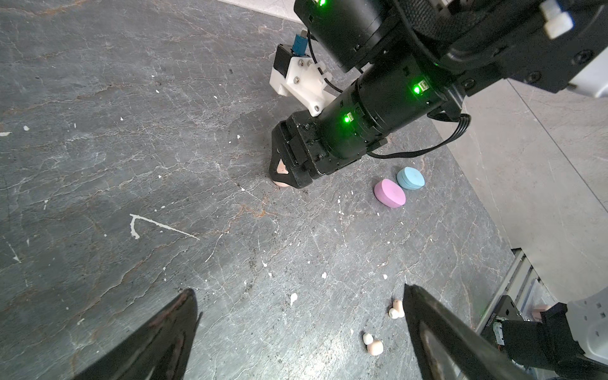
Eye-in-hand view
Operator: I'm trying to figure out if the spot at (547, 27) or the spot at (63, 139) is closer to the camera. Which?
Robot: The spot at (547, 27) is closer.
Operator: Find the depth of the spot at (311, 128).
Robot: About 8.5 in.
Operator: Give the depth of the spot at (528, 43) relative to the camera.
Robot: The depth is 3.7 in.
Operator: Depth-wise, the spot at (522, 128) or the spot at (246, 16): which comes first?
Robot: The spot at (246, 16) is closer to the camera.
Operator: Report the depth value at the spot at (142, 276).
Robot: Roughly 7.9 in from the viewpoint.
